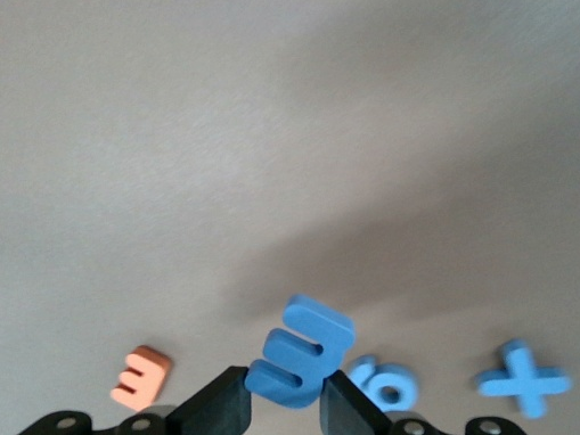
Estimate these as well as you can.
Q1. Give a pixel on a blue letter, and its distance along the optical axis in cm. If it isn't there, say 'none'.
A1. (300, 353), 13.8 cm

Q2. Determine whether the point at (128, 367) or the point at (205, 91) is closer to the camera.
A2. the point at (205, 91)

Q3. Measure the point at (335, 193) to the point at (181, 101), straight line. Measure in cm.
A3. approximately 7.6 cm

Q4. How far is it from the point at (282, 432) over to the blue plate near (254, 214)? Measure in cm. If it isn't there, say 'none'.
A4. none

